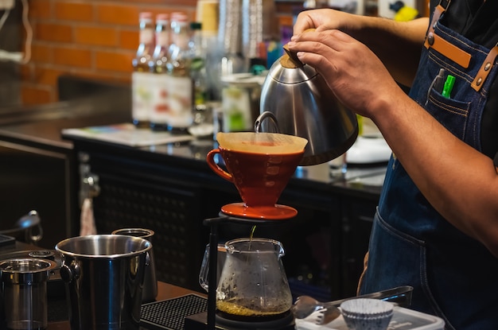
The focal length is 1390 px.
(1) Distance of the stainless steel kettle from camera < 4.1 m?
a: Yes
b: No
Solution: a
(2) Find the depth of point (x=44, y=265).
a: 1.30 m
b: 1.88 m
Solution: b
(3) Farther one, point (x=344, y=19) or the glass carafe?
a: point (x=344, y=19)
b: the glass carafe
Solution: a
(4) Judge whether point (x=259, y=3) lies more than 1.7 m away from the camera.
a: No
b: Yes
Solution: b
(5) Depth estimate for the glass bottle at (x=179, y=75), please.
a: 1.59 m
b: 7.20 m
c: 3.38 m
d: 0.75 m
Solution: c
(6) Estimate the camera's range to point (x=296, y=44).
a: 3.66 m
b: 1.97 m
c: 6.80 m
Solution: b
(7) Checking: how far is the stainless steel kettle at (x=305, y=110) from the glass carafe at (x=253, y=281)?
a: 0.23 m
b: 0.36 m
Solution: b
